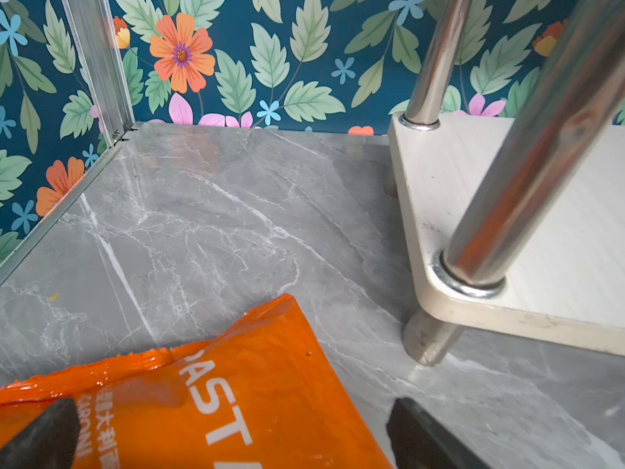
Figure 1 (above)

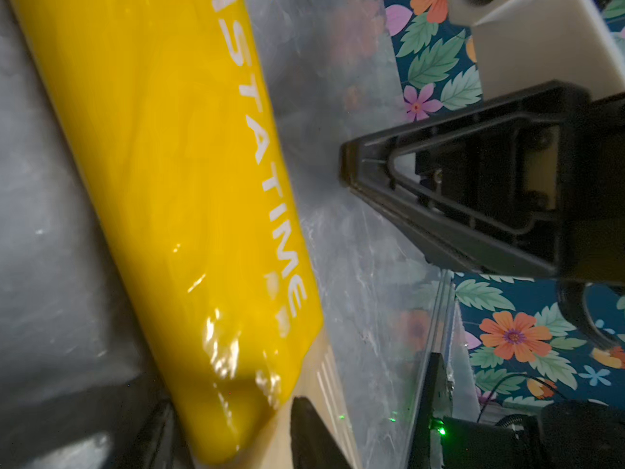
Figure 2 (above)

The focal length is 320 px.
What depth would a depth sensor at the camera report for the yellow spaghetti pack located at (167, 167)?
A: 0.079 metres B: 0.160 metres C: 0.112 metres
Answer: A
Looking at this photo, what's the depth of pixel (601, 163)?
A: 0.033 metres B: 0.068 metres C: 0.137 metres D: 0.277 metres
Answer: C
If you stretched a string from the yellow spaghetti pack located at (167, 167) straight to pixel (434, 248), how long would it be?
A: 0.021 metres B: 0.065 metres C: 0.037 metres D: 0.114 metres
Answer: D
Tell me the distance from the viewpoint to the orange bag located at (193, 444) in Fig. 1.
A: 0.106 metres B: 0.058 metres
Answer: A
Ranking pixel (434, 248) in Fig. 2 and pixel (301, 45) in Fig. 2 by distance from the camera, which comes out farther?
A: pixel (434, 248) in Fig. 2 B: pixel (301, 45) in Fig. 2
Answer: B
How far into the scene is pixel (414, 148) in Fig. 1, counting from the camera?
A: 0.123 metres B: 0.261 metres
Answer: B
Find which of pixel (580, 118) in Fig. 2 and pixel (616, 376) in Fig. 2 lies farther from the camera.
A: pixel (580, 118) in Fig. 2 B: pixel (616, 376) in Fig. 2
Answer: B
